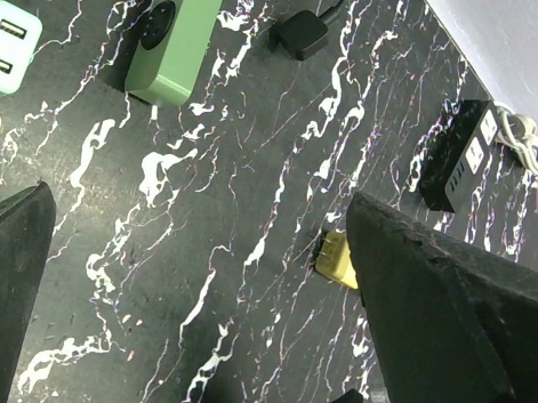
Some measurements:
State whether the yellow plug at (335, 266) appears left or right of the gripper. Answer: Right!
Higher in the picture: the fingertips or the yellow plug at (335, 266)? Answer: In the picture, the fingertips appear higher than the yellow plug at (335, 266).
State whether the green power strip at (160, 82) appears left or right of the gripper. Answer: Left!
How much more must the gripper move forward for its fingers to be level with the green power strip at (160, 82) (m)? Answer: I'd say 0.143 m.
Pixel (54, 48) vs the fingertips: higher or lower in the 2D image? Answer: In the 2D image, pixel (54, 48) appears higher than the fingertips.
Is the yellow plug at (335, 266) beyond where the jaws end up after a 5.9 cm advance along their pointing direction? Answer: yes
